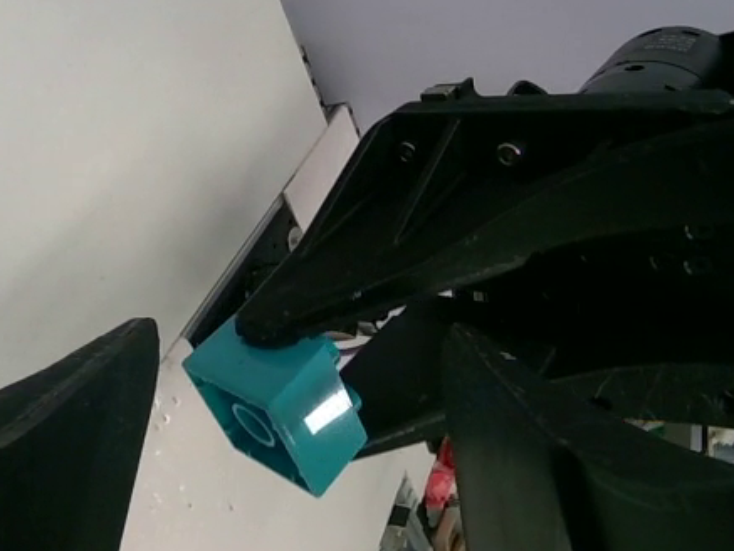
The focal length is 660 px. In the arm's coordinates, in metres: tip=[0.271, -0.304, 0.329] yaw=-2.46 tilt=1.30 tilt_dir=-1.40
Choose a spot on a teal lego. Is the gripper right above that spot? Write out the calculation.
Teal lego: pixel (283, 404)
Spot straight below the gripper: (295, 333)
Offset right in the picture ≈ -0.013 m
Offset up in the picture ≈ -0.014 m
Picture right, in the arm's axes = (cos(yaw), sin(yaw)) = (cos(-2.46), sin(-2.46)) = (-0.777, -0.630)
Picture up, in the arm's axes = (-sin(yaw), cos(yaw)) = (0.630, -0.777)
Move = offset right * picture right + offset up * picture up = -0.013 * (-0.777, -0.630) + (-0.014) * (0.630, -0.777) = (0.001, 0.019) m
Goal = tip + move = (0.271, -0.304) + (0.001, 0.019) = (0.272, -0.285) m
Length of the move = sqrt(0.001^2 + 0.019^2) = 0.019 m
Lined up (within 0.02 m)? 0.019 < 0.02, so yes
